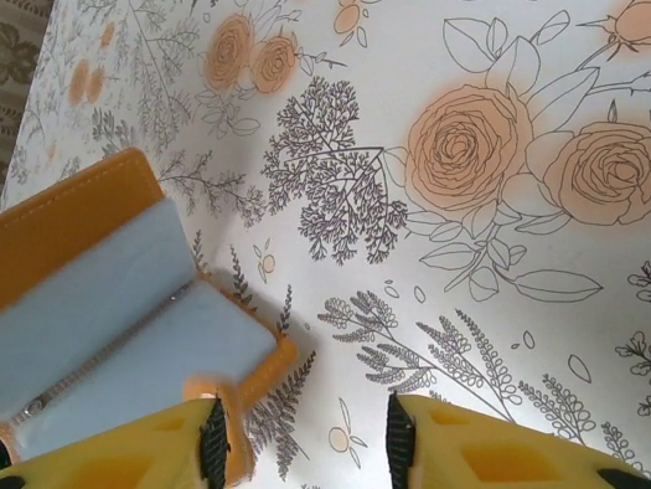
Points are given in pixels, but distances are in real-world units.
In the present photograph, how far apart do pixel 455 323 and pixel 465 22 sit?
0.094 m

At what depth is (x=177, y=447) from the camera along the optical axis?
2.73 inches

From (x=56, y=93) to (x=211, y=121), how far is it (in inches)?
10.63

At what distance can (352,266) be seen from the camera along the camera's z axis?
0.171m

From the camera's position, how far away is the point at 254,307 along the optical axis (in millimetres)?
204

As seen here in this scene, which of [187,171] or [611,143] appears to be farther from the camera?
[187,171]

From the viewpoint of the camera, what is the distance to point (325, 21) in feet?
0.646

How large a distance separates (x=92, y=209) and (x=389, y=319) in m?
0.109

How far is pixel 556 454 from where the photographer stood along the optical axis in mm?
69

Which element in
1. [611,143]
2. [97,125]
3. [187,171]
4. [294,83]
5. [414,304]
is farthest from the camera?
[97,125]

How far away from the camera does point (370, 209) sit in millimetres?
170

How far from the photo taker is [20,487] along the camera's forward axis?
0.059m

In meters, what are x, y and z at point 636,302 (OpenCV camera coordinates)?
(0.072, 0.013, 0.115)

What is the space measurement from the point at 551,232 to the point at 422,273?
0.039 metres

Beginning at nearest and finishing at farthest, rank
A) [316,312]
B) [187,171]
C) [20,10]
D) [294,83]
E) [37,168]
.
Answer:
[316,312] < [294,83] < [187,171] < [37,168] < [20,10]

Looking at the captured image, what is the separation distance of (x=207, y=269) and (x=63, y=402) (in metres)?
0.082

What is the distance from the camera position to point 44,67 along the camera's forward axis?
46.4 centimetres

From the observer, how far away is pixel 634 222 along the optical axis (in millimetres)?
117

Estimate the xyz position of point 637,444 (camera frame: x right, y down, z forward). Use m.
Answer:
(0.070, 0.045, 0.111)

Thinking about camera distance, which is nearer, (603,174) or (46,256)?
(603,174)

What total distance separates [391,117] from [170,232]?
0.093m

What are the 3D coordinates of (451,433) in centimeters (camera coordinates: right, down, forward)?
(1.9, 2.9, 7.5)

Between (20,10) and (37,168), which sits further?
(20,10)
